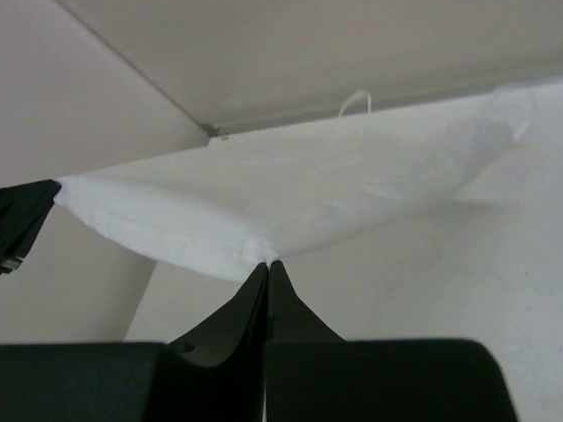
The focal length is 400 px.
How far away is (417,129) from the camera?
0.605 metres

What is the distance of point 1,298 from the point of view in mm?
700

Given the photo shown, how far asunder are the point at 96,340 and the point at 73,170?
36.3 cm

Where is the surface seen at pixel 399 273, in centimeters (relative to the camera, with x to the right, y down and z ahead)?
(15.3, 8.1, 51.7)

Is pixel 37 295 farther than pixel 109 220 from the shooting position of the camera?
Yes

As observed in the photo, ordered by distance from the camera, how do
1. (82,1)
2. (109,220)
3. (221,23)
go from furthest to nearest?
1. (82,1)
2. (221,23)
3. (109,220)

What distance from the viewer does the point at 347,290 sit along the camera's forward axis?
551 mm

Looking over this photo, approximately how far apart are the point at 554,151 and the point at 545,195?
2.34 inches

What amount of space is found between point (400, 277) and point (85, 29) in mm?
755

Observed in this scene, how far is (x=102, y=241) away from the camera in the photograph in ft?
2.760

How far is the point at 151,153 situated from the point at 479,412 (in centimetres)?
96.0

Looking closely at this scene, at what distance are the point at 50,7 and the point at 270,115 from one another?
1.508 feet

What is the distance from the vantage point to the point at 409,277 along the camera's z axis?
1.664ft

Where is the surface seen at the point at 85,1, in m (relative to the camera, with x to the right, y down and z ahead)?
(-0.352, -0.377, 0.718)

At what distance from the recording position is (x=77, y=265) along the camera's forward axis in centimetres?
80.2

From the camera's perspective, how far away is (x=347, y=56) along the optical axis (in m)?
0.642

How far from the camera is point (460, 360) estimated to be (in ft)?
0.106

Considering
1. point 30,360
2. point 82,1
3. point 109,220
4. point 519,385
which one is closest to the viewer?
point 30,360

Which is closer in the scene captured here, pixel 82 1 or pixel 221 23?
pixel 221 23

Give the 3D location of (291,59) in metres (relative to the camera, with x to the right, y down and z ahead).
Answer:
(0.018, -0.261, 0.691)

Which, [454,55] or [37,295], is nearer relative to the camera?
[454,55]

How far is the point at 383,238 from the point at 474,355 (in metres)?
0.537

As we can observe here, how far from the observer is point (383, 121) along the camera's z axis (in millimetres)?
648
